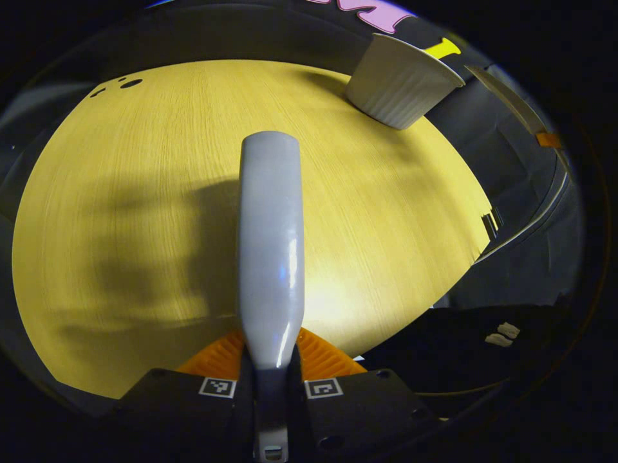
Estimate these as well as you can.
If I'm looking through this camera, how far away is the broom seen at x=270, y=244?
Close to 10.0 centimeters.
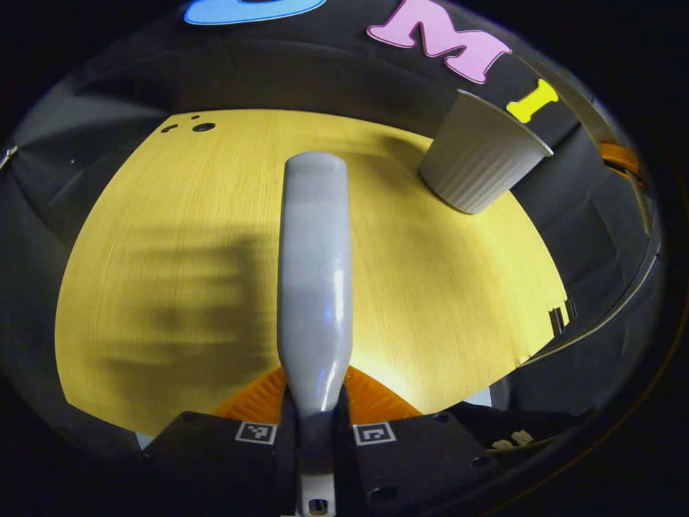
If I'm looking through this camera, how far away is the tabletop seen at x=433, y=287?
Close to 27.0 centimeters.
